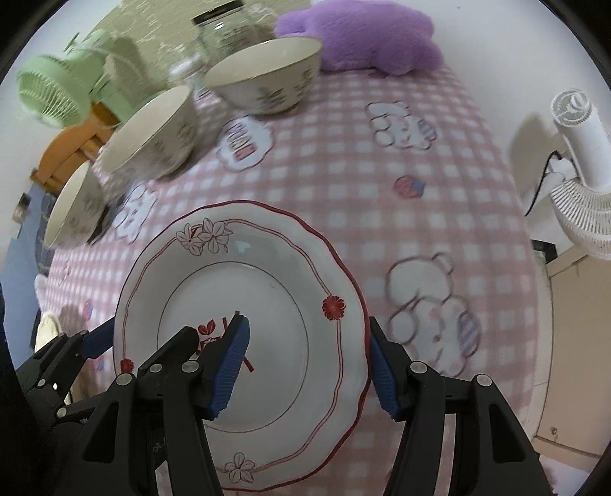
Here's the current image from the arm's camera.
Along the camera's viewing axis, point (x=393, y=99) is 195 mm out.
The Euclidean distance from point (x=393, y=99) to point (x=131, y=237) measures 320 mm.
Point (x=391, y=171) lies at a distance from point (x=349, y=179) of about 34 mm.
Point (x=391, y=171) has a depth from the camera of 164 mm.
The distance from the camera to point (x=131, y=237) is 205 mm.
